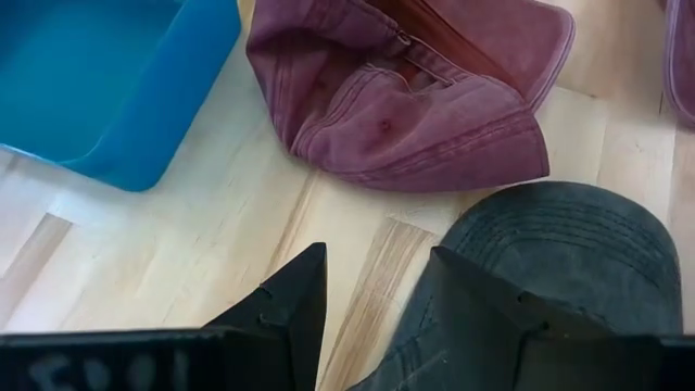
Prompt: Which half of the picture would contain the hat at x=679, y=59, right or left, after a flip that keeps the top and bottom edges where they are?
Response: left

Prompt: Filling the blank in 'the hat is to the ___ of the maroon cap at x=406, y=82', which word makes it false, right or left?
Response: left

